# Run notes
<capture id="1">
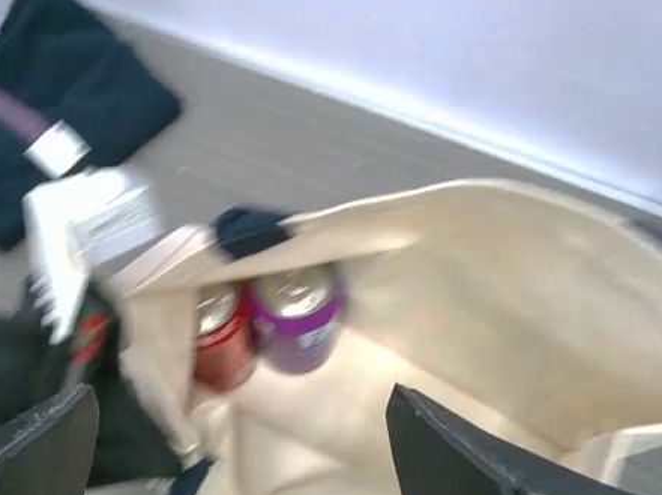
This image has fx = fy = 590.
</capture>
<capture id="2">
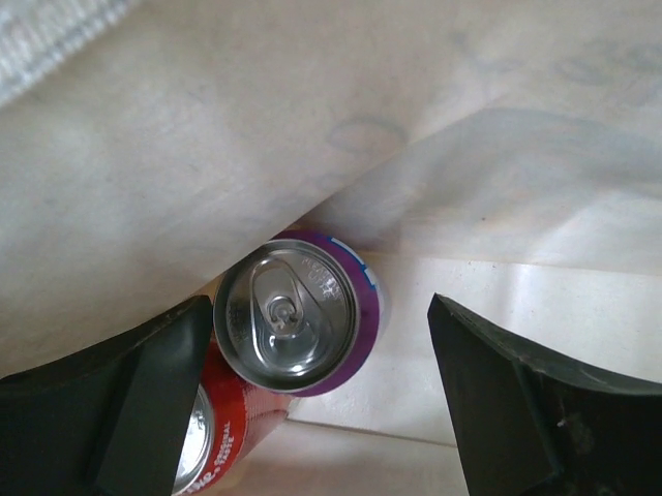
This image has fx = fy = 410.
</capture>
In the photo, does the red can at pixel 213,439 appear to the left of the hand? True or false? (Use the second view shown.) True
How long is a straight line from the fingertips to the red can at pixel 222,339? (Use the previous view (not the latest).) Around 25.0 cm
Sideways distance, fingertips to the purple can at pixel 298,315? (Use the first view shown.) Right 3.3 cm
